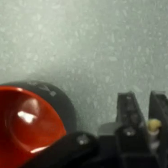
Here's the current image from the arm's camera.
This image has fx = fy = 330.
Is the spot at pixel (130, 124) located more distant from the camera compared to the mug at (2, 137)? no
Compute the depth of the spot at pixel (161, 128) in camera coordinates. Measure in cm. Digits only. 15.0
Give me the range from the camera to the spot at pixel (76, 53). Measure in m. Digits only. 0.310
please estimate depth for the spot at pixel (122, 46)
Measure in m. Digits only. 0.303
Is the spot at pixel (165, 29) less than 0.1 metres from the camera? no
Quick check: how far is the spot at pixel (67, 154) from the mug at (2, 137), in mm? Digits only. 210
